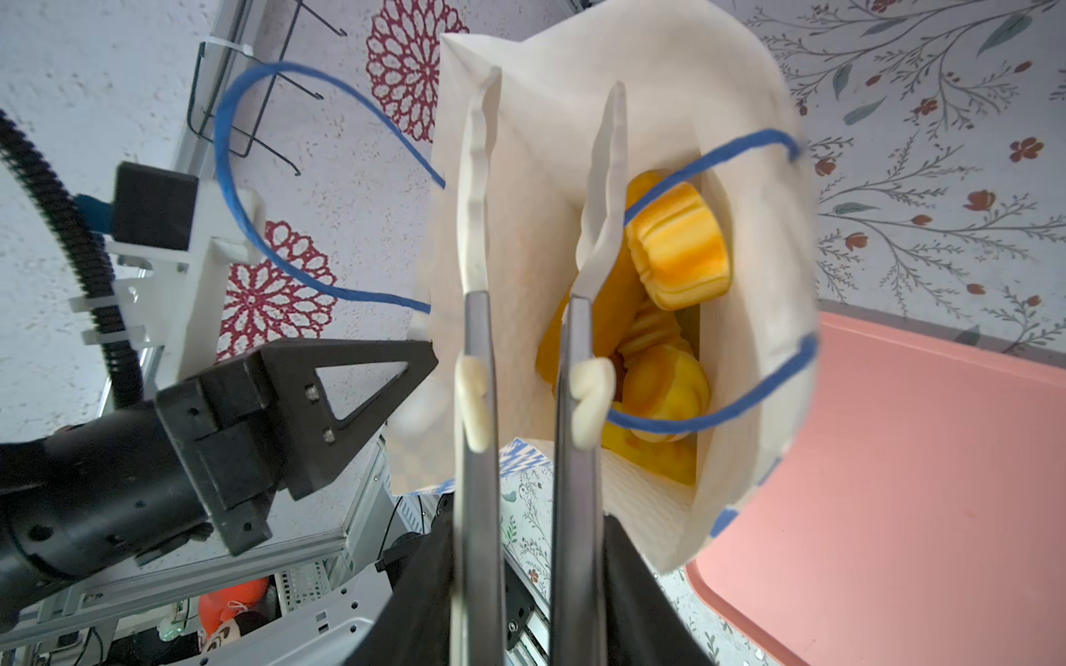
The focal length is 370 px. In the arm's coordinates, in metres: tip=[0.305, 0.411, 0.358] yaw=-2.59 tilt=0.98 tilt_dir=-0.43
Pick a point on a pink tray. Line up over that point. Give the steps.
Pink tray: at (894, 551)
Where the gripper would land: (756, 467)
Gap right in the image ≈ 0.081 m
Gap up in the image ≈ -0.053 m
Image right, in the arm's axes = (cos(yaw), sin(yaw)) = (cos(-2.59), sin(-2.59)) = (-0.852, -0.524)
Image up, in the arm's axes = (-sin(yaw), cos(yaw)) = (0.524, -0.852)
Move = gap right * image right + gap up * image up = 0.081 * (-0.852, -0.524) + (-0.053) * (0.524, -0.852) = (-0.097, 0.003) m
New position = tip + move = (0.305, 0.411) + (-0.097, 0.003) = (0.208, 0.414) m
Length of the move = sqrt((-0.097)^2 + 0.003^2) = 0.097 m
Lined up before the move (within 0.02 m)? 0.097 >= 0.02, so no
